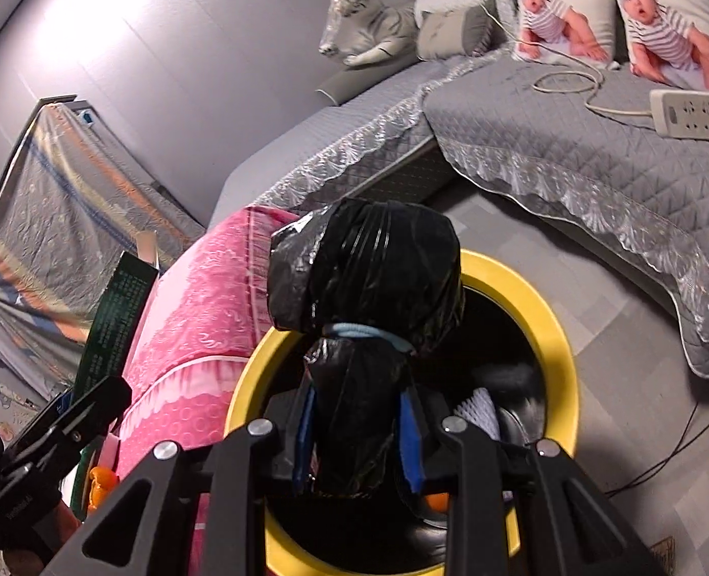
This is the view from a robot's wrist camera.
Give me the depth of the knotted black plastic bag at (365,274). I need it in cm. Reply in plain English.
It's roughly 9.6 cm from the lens.
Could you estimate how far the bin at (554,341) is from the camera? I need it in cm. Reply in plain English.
About 14.9 cm.
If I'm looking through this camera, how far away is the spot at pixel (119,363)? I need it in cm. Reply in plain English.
12.1 cm.
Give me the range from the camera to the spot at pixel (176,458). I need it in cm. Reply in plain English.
The camera is 6.2 cm from the spot at pixel (176,458).
